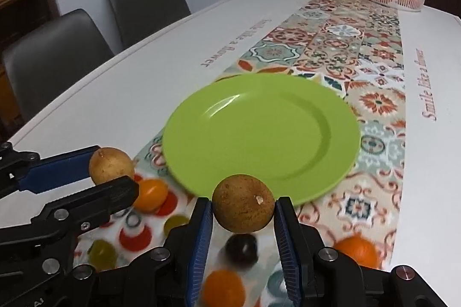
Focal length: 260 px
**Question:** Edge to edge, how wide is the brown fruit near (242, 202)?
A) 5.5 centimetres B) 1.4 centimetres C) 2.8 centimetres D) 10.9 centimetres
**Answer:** C

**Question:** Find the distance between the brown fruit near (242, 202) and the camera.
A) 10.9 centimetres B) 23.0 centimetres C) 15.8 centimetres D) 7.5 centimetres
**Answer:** A

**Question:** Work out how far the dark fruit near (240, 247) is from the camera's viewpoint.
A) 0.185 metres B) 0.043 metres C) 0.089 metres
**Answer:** A

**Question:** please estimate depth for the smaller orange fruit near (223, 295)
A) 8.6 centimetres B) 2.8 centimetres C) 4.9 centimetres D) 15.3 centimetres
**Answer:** D

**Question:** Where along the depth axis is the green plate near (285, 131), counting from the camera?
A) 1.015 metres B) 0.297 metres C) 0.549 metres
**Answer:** B

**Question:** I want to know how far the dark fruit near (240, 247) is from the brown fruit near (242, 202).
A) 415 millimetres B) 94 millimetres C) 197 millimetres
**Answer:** B

